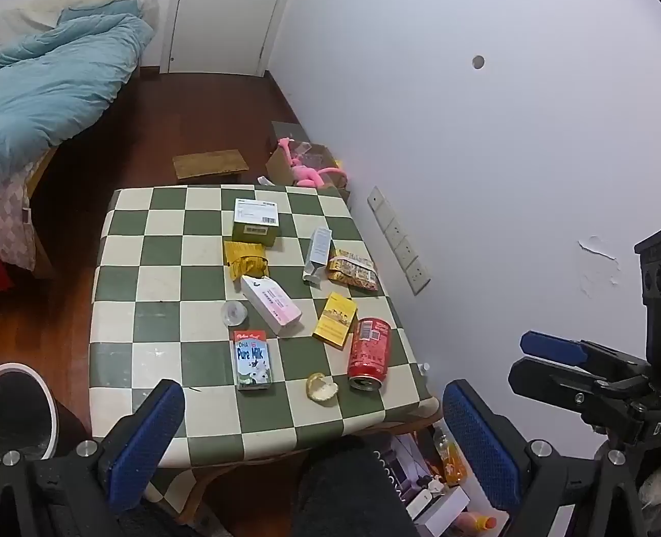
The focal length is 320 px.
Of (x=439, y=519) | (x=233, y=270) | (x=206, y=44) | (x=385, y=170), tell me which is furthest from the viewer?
(x=206, y=44)

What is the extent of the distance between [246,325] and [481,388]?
675mm

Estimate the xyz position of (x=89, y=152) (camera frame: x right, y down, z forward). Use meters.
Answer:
(-1.234, -0.638, 1.198)

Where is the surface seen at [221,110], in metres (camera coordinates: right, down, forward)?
(-0.711, -1.076, 1.830)

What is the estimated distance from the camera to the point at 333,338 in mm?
527

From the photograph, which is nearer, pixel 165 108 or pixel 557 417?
pixel 557 417

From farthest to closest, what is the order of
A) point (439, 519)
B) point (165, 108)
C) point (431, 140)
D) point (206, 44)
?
point (206, 44)
point (165, 108)
point (431, 140)
point (439, 519)

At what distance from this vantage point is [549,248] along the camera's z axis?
59.5 cm

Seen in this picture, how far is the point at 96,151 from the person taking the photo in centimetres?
121.8

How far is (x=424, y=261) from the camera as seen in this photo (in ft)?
3.200

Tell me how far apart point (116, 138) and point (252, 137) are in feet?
2.625

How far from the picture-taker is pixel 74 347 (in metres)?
0.699

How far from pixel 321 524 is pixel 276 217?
540 mm

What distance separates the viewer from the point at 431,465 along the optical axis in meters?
0.796

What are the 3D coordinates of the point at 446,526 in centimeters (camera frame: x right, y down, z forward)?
(35.7, 74.5, 64.4)

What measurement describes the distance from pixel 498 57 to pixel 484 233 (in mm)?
503

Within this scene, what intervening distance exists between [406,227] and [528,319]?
0.525m

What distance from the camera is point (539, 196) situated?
60.8 centimetres

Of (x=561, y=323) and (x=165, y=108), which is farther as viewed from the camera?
(x=165, y=108)

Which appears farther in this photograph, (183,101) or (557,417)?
(183,101)

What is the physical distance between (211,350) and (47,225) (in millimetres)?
1096

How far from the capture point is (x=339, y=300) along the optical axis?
582 mm

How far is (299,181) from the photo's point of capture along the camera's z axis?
1219 mm
